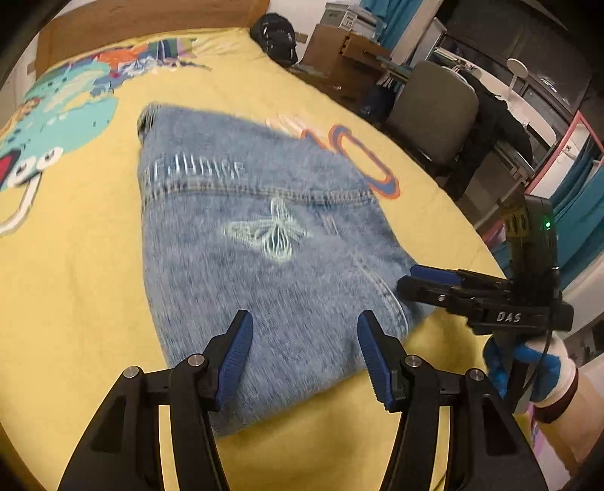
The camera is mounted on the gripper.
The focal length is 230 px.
1. camera-to-spot at pixel 379,68 minus camera-to-spot at pixel 211,307?
a) 244 mm
b) 534 mm
c) 2555 mm
d) 1168 mm
d)
2. From this vantage point, how far off is the spot at pixel 213,93?
a) 487 mm
b) 2169 mm
c) 4578 mm
d) 1027 mm
a)
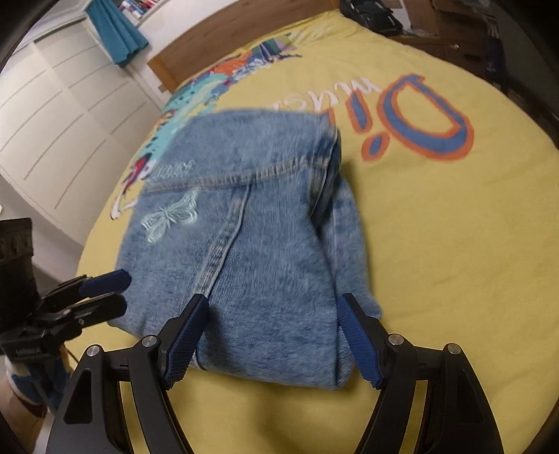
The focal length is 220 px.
3. From this vantage point, how far off is the spot at pixel 396,129?
a) 199 mm
b) 378 mm
a)
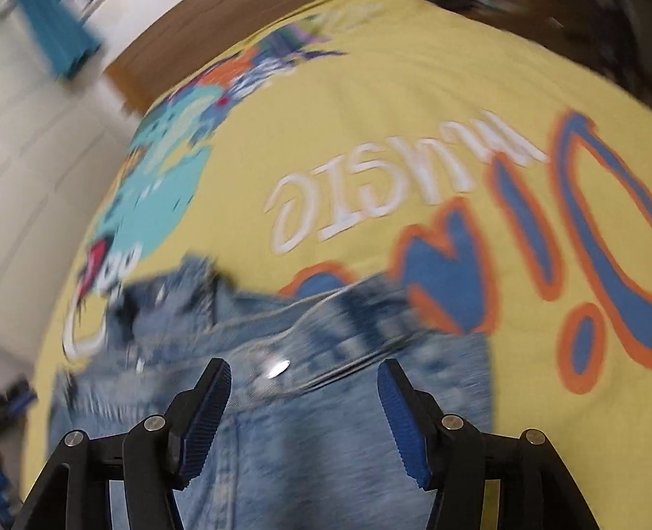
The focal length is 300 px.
4. From this vantage point, how far off is the spot at pixel 289,169?
a) 721 mm
b) 349 mm
b)
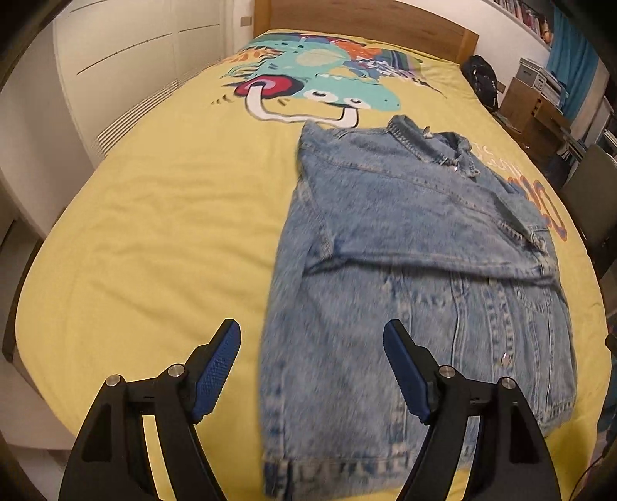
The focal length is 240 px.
5. From this vantage point, how far off is the spot at pixel 245,327?
a) 227 mm
b) 64 mm
c) 120 mm
d) 34 mm
a)
